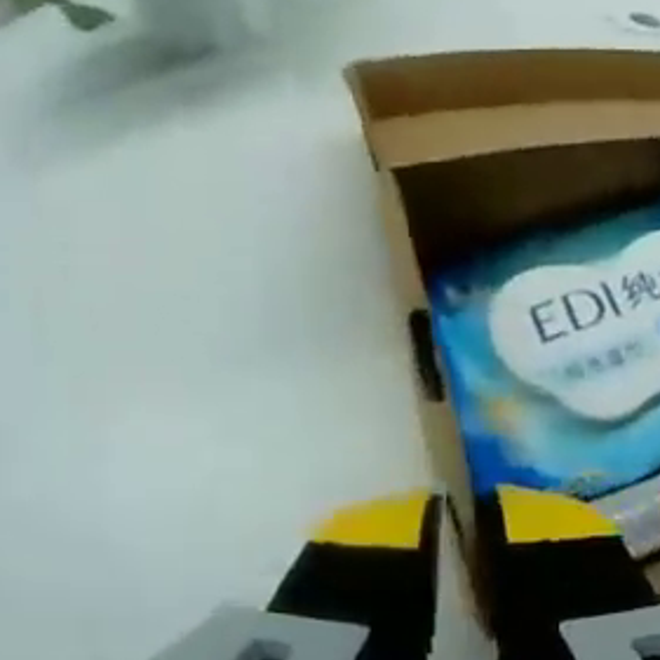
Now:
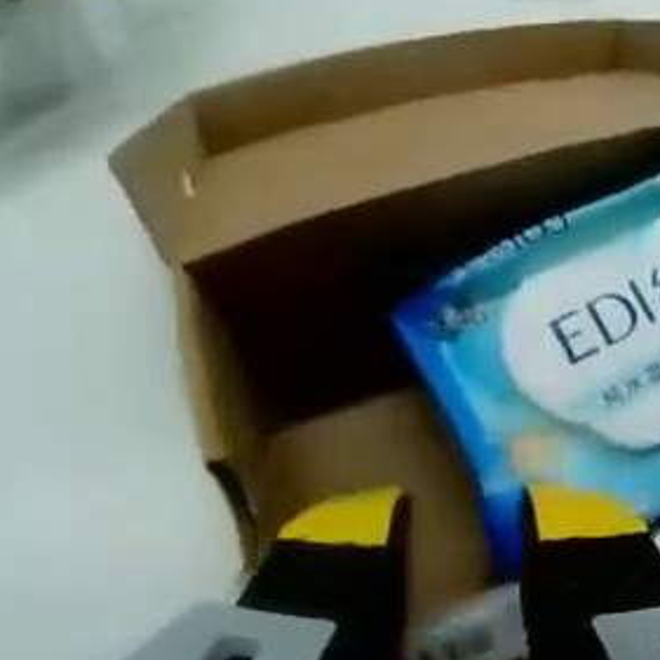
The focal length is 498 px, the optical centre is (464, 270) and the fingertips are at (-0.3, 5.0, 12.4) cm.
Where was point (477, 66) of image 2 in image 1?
[605, 80]
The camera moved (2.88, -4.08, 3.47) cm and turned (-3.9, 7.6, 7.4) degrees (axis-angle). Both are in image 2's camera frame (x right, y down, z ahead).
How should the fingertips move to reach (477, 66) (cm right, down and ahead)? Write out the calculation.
In image 1: (605, 80)
Lens distortion: too large to triangulate
Estimated depth ≈ 29.7 cm
Right of the camera ≈ 0.8 cm
Down from the camera ≈ -12.9 cm
From the fingertips = (right, down, depth) - fingertips = (0.8, -12.9, 29.7) - (-0.3, 5.0, 12.4) = (1.1, -17.9, 17.3) cm
Between the fingers? no
